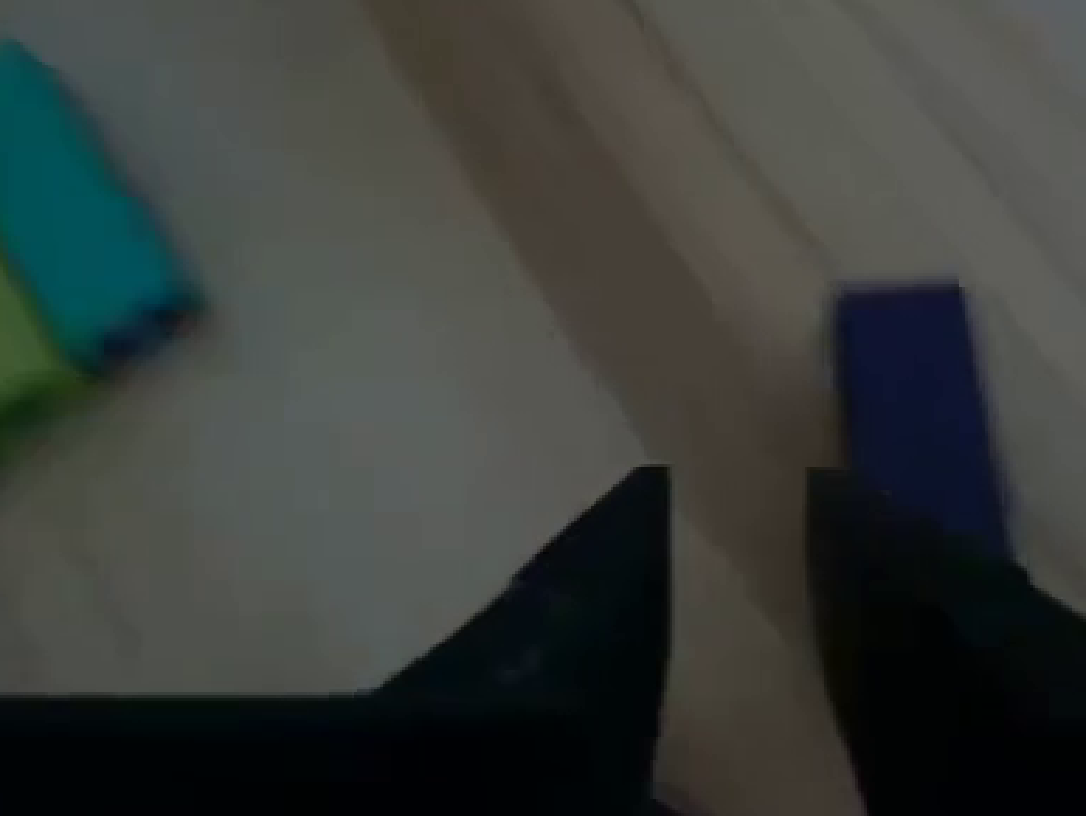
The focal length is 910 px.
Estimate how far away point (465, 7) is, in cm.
20.3
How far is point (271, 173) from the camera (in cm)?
19.2
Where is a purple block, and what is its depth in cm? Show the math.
Location: (912, 400)
Endpoints: (843, 436), (988, 412)
Size in the image = sqrt((988 - 843)**2 + (436 - 412)**2) = 147 px
True size ~ 2.5 cm
Distance from the camera = focal length * true size / size in the image = 910 * 2.5 / 147 = 15.5 cm
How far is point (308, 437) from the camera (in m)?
0.172
